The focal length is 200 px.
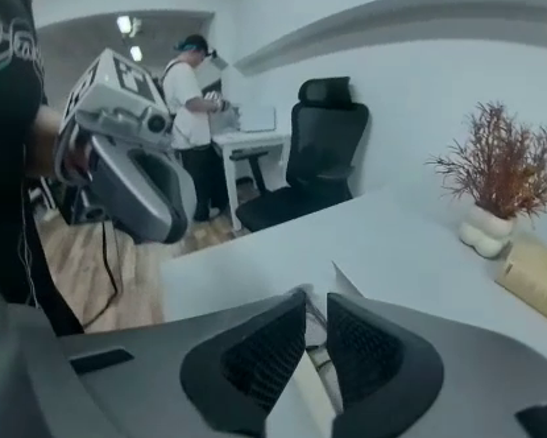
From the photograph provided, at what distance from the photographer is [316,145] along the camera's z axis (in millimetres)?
1103

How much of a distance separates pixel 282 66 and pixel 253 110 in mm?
443

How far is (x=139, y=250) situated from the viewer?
5.373 feet

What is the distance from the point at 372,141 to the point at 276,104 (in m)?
1.066

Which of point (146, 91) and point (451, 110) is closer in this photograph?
point (146, 91)

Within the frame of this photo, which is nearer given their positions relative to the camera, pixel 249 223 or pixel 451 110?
pixel 451 110

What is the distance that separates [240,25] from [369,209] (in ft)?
7.432

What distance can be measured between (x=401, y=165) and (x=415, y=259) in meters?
0.739

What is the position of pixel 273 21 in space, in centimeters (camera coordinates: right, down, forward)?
(-7.3, -143.9, 108.4)

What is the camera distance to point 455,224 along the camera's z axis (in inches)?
12.98

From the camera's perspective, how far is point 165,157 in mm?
184

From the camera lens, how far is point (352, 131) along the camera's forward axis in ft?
3.009

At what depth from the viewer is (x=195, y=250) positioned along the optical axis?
1580 millimetres

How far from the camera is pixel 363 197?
46.9 centimetres

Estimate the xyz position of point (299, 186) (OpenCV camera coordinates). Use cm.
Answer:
(17.0, -21.2, 128.4)

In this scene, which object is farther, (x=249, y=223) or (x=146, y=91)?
(x=249, y=223)

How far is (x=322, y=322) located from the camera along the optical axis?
0.194 m

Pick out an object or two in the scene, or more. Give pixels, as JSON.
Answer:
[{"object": "case", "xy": [297, 414]}]
